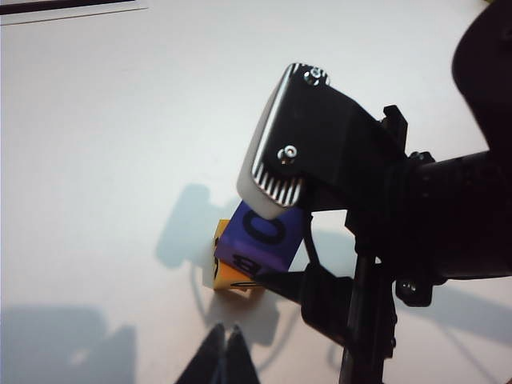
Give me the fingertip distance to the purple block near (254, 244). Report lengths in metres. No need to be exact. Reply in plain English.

0.16 meters.

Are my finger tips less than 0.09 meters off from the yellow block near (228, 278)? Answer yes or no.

No.

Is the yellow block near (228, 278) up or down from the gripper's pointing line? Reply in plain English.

You'd move down.

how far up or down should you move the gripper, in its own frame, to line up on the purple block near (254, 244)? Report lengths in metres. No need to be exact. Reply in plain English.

Move 0.07 meters down.

